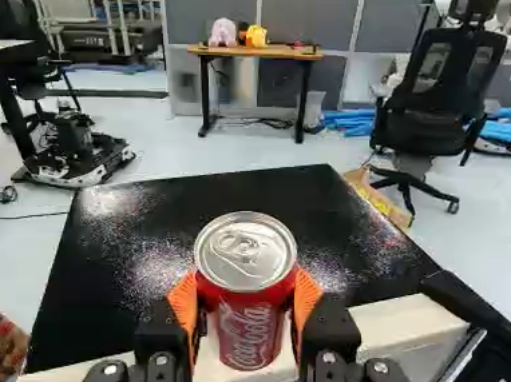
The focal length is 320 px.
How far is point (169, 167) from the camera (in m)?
2.36
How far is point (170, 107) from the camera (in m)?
3.58
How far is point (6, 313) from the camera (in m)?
1.28
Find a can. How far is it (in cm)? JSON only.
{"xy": [246, 254], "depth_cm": 16.5}
